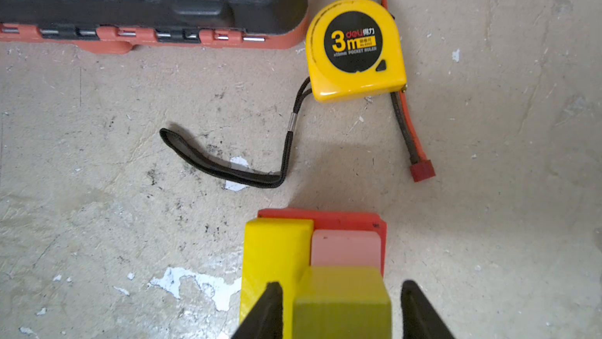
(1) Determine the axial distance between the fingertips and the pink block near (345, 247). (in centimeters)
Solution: 2.0 centimeters.
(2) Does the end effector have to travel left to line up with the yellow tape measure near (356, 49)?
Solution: No.
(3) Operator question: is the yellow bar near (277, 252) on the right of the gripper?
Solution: No.
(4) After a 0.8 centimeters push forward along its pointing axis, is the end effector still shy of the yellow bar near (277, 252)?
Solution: Yes.
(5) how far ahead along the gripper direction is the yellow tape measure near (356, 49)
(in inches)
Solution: 4.0 inches.
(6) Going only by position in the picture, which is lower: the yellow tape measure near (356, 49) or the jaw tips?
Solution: The jaw tips.
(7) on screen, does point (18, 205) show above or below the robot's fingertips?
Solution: Above.
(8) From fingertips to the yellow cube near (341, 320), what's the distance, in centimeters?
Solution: 1.8 centimeters.
